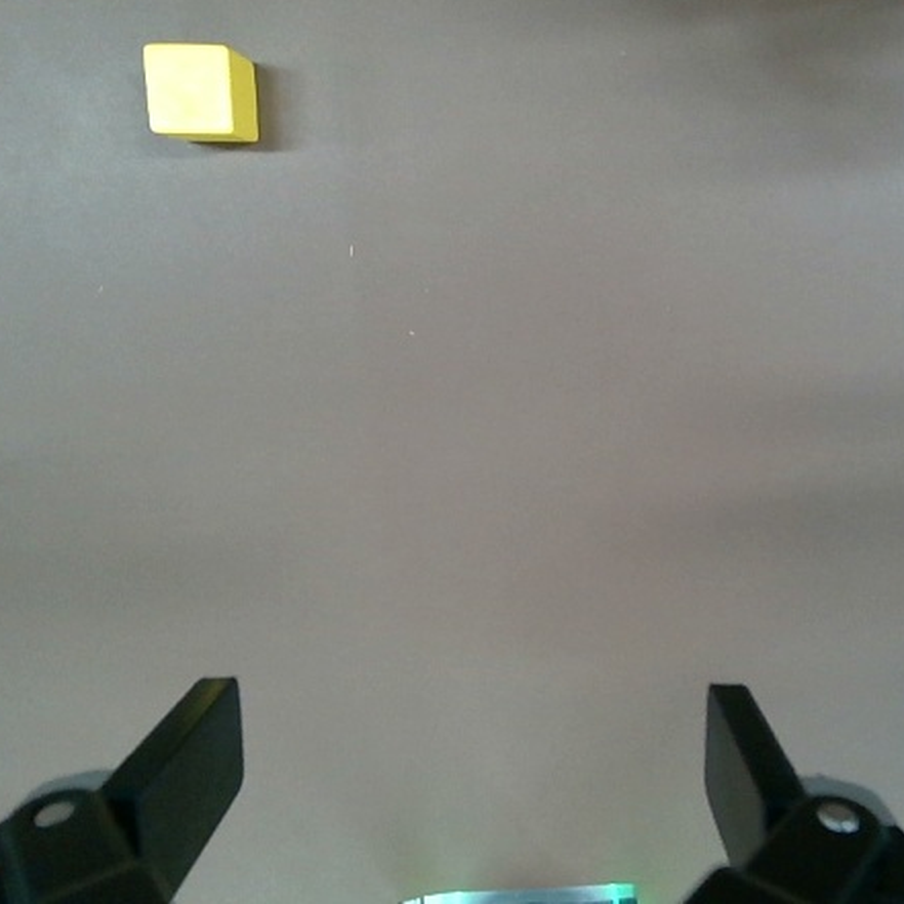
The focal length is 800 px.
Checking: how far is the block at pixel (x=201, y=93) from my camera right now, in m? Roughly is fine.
0.46 m.
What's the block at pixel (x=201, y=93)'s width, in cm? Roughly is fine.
6 cm.
